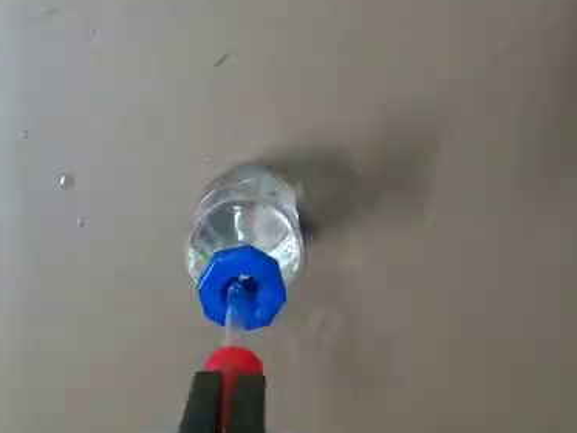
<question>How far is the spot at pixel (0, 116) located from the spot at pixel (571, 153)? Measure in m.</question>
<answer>Roughly 0.320 meters.</answer>
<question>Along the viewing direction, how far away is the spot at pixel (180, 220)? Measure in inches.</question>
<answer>Approximately 13.6 inches.</answer>
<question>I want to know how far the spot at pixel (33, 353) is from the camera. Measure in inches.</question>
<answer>I'd estimate 14.6 inches.</answer>
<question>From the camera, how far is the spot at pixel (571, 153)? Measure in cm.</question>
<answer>Looks like 34.5 centimeters.</answer>
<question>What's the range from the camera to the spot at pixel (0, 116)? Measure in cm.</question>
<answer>Somewhere near 31.9 centimeters.</answer>
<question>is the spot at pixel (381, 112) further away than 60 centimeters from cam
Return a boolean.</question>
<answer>False</answer>
